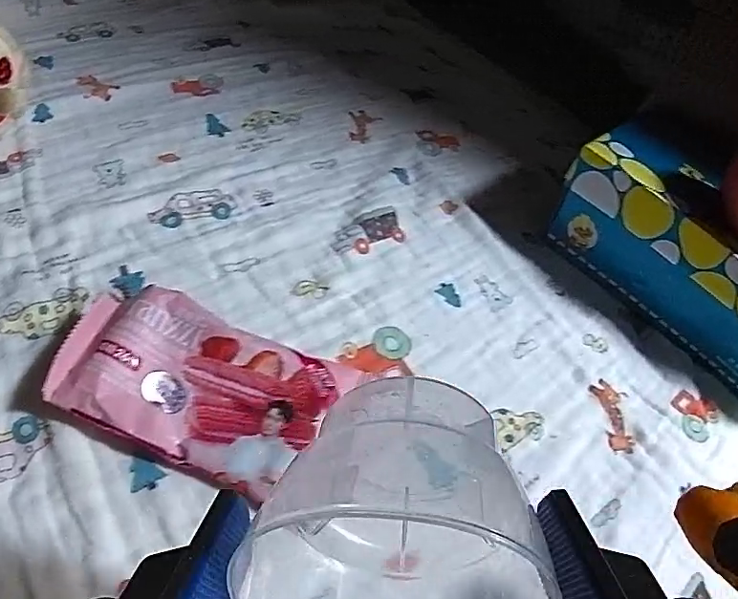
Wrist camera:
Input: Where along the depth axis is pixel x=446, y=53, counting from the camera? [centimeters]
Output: 62.9
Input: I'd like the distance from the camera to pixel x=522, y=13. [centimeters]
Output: 64.4
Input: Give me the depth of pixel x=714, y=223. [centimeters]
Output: 33.4
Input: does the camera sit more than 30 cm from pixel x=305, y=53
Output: Yes
